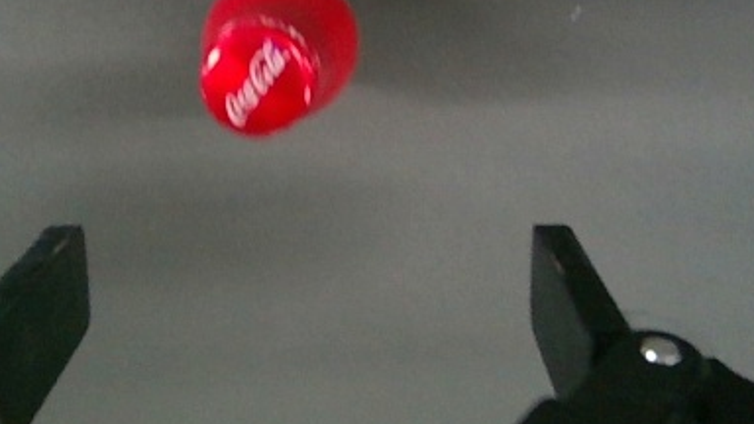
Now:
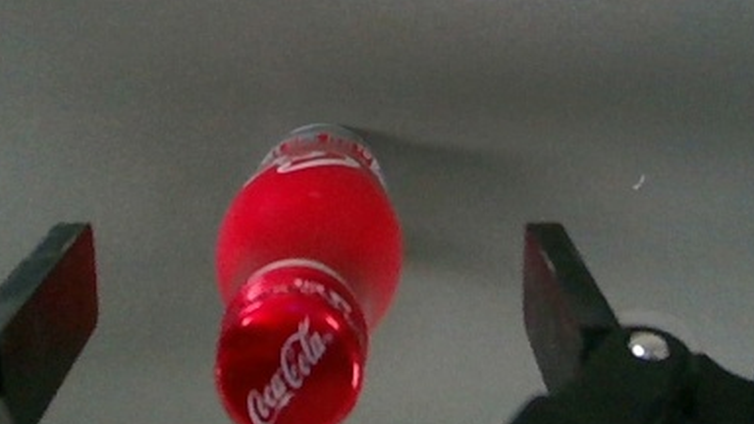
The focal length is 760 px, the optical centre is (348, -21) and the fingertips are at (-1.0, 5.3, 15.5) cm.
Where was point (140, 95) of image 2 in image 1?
out of view
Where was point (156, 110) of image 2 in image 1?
out of view
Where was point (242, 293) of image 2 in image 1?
[219, 36]
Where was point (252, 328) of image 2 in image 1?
[227, 52]
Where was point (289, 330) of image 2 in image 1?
[255, 48]
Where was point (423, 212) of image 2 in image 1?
[387, 41]
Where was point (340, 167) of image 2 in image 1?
out of view
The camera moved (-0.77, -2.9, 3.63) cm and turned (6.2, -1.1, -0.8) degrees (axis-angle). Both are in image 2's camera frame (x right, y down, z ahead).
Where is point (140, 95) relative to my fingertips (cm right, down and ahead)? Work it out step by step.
In image 1: out of view, so can't triangulate
Depth by eye: about 31.6 cm
Right of the camera = (x - centre x) * depth / focal length = (140 - 348) * 31.6 / 760 = -8.6 cm
Down from the camera = (y - centre y) * depth / focal length = (95 - (-21)) * 31.6 / 760 = 4.8 cm
Offset = (right, down, depth) - fingertips = (-8.6, 4.8, 31.6) - (-1.0, 5.3, 15.5) = (-7.6, -0.5, 16.1) cm
Between the fingers? no
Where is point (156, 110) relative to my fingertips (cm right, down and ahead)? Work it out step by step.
In image 1: out of view, so can't triangulate
Depth by eye: about 31.5 cm
Right of the camera = (x - centre x) * depth / focal length = (156 - 348) * 31.5 / 760 = -8.0 cm
Down from the camera = (y - centre y) * depth / focal length = (110 - (-21)) * 31.5 / 760 = 5.4 cm
Offset = (right, down, depth) - fingertips = (-8.0, 5.4, 31.5) - (-1.0, 5.3, 15.5) = (-7.0, 0.1, 16.0) cm
Between the fingers? no
